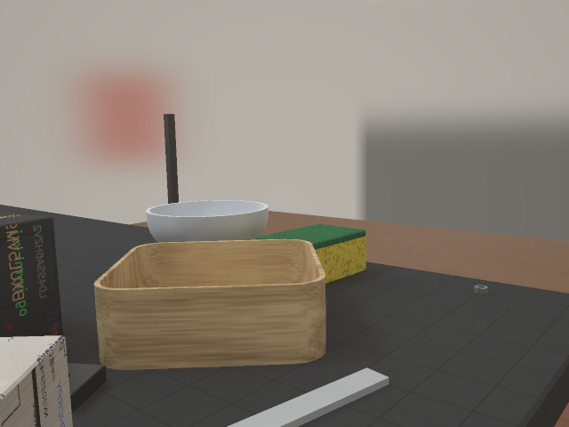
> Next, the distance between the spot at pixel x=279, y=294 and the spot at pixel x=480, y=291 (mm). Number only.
206
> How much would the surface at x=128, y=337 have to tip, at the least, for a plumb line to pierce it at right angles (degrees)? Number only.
90
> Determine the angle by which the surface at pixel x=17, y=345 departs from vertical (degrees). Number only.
90
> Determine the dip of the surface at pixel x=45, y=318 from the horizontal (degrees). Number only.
90
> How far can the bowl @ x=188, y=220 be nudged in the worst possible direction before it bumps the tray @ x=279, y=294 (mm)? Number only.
93
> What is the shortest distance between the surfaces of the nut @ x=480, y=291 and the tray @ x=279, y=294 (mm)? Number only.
133
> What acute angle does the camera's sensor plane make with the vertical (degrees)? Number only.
9
